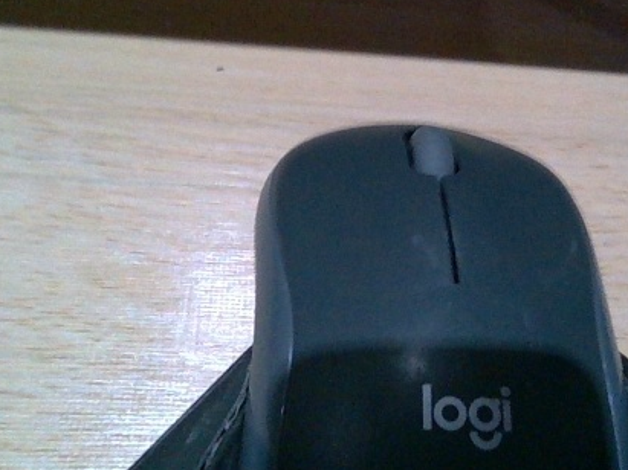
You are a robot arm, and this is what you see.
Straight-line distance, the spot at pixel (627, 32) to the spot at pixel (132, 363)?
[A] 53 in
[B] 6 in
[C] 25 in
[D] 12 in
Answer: [B]
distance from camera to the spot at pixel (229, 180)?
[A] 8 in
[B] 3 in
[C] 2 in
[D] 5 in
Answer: [D]
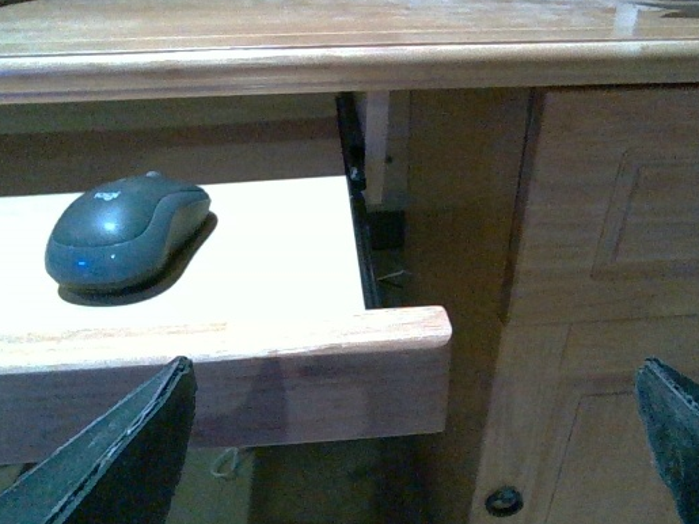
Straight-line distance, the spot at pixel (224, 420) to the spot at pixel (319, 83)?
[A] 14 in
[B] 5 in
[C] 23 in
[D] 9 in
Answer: [D]
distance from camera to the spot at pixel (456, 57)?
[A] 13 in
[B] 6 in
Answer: [A]
